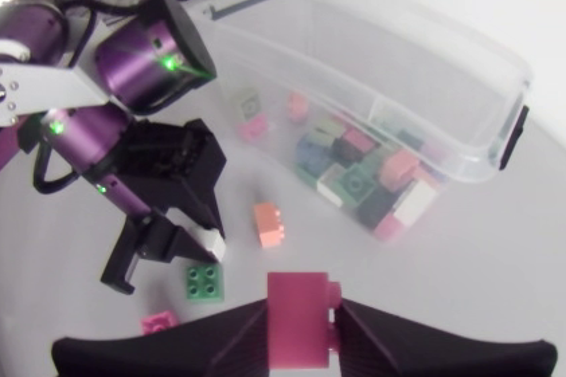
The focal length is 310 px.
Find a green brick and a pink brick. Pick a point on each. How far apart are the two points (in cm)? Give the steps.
Green brick: at (203, 273), depth ≈ 26.6 cm
Pink brick: at (304, 294), depth ≈ 9.7 cm
Difference in the image plane ≈ 9.7 cm
Depth difference = 26.6 - 9.7 = 16.9 cm
Total distance = √(difference in the image plane² + depth difference²) = √(9.7² + 16.9²) = 19.5 cm
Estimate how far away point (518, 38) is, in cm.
35.4
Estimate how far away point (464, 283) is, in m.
0.287
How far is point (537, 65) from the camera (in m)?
0.359
